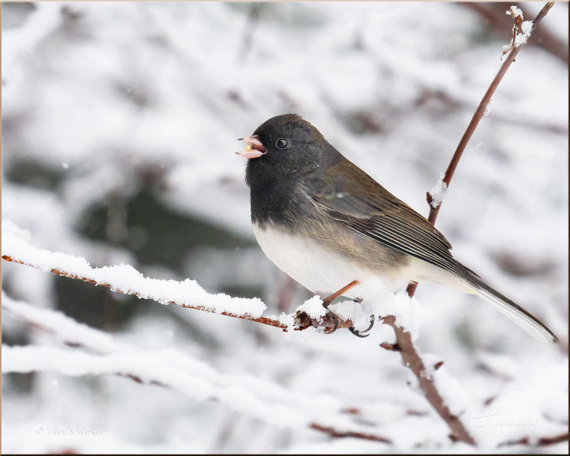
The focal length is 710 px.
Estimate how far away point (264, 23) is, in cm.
44.7
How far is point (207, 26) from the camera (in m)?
0.445
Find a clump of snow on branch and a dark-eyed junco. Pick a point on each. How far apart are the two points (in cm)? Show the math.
Clump of snow on branch: at (519, 28), depth ≈ 24.7 cm
Dark-eyed junco: at (346, 223), depth ≈ 30.2 cm
Offset across the image ≈ 8.7 cm
Depth offset = 30.2 - 24.7 = 5.5 cm
Distance = √(offset across the image² + depth offset²) = √(8.7² + 5.5²) = 10.3 cm
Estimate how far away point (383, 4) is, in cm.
41.6
